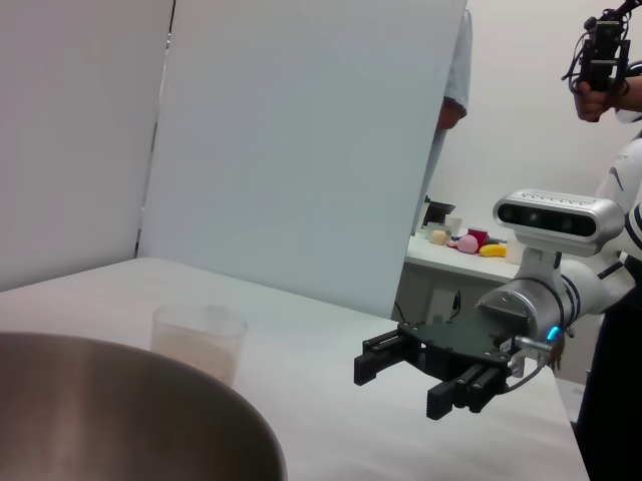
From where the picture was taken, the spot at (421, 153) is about 78.8 centimeters away.
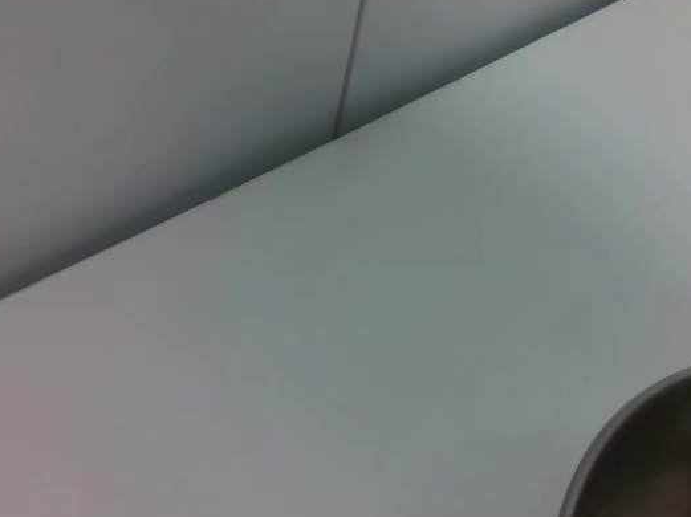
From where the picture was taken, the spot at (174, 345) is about 31.3 centimeters away.
